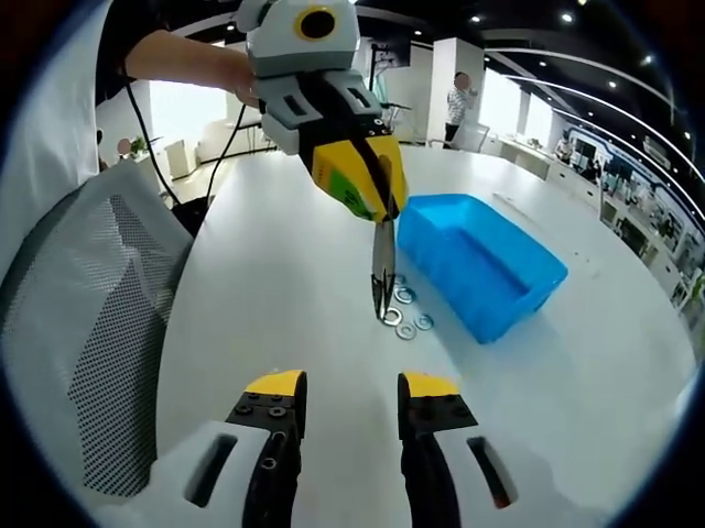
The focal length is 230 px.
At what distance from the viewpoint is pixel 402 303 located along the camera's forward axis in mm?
196

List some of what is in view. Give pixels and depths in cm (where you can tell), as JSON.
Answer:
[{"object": "tweezers", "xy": [381, 265], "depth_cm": 13.4}, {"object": "washers", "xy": [390, 316], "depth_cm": 18.5}, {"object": "mesh chair", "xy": [99, 331]}]

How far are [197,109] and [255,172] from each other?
14.308 feet

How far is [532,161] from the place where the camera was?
2.20 metres

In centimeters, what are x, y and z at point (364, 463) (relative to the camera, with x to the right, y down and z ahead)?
(0.6, 11.1, 9.8)

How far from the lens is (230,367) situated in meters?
0.14

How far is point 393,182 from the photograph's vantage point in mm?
114

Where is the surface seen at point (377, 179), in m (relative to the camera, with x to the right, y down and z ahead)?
(0.012, -0.047, 0.117)

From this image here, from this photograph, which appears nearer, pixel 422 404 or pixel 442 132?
pixel 422 404

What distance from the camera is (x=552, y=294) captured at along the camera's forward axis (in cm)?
20.4

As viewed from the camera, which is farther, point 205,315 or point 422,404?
point 205,315

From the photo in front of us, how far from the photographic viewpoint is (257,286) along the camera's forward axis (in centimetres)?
20.5

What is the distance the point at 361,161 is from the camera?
109 millimetres

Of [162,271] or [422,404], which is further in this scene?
[162,271]

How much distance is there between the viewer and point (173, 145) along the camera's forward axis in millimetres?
2549

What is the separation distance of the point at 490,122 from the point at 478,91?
0.80 metres

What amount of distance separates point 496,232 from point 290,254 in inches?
9.45
